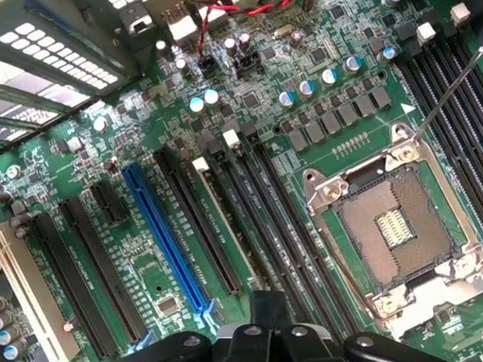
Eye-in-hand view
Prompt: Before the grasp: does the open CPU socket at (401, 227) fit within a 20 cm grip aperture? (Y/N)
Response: Y

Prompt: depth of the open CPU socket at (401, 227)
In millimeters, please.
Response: Depth: 211 mm.

